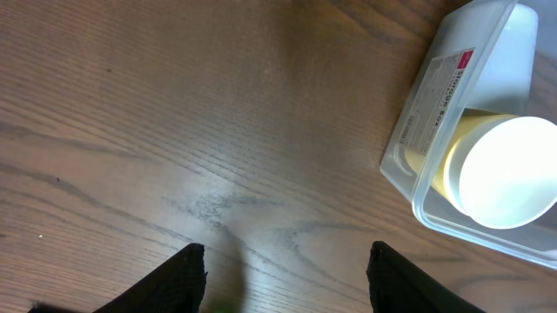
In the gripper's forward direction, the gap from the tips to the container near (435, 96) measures 0.146 m.
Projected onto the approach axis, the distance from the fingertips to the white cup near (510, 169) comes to 0.093 m.
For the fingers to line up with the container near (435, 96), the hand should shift 0.121 m right.
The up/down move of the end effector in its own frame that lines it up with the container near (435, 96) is 0.019 m up.
